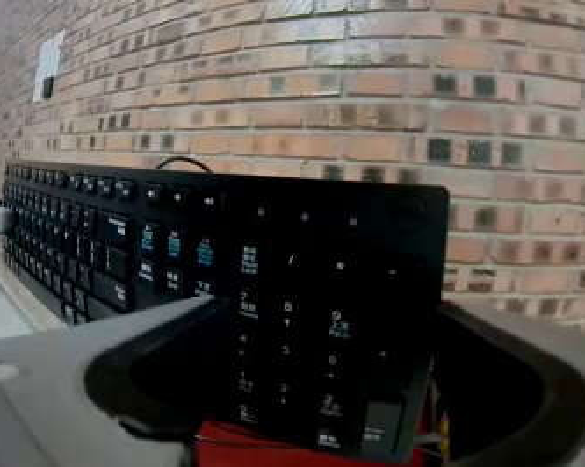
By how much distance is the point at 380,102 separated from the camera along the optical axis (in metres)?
0.427

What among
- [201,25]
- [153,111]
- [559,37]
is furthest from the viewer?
[153,111]

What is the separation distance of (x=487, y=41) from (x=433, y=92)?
0.153 metres

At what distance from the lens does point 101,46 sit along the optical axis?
0.687m

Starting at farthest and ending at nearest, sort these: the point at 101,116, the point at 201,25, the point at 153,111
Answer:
1. the point at 101,116
2. the point at 153,111
3. the point at 201,25

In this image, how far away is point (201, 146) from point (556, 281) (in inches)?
32.11

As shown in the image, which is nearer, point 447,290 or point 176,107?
point 447,290

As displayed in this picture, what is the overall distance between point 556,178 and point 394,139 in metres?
0.320

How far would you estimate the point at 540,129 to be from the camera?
328mm

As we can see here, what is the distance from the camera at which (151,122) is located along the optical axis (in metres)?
0.641

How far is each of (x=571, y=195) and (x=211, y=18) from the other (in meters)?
0.888

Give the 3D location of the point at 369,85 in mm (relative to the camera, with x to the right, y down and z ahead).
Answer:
(141, -273, 425)

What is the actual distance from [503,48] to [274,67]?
1.516 feet

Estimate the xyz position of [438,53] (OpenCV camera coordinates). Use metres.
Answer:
(0.263, -0.320, 0.363)

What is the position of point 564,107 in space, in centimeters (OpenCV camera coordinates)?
(49.6, -20.3, 29.7)

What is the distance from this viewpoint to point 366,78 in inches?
16.69

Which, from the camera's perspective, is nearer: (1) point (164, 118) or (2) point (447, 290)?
(2) point (447, 290)

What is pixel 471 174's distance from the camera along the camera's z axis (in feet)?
1.309

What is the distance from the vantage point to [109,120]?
71.2 centimetres

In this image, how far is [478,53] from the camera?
0.334 m

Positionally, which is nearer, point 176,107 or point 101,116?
point 176,107

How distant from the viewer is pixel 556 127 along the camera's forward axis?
12.38 inches

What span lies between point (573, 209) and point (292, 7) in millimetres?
710
